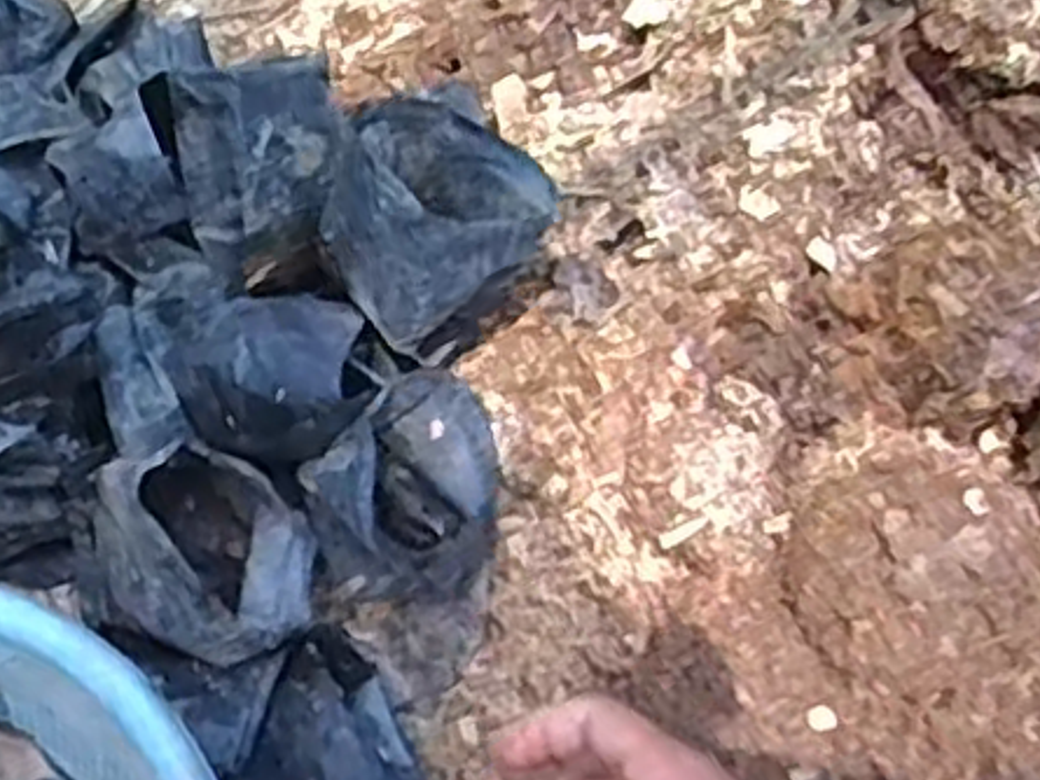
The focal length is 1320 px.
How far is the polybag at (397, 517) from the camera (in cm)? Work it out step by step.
Opposite edges: (388, 387), (450, 685)
True span ≈ 16.3 cm
Span in pixels = √((450 - 388)² + (685 - 387)²) = 304 px
Distance from the camera = focal length × true span / span in pixels = 1320 × 16.3 / 304 = 70.8 cm
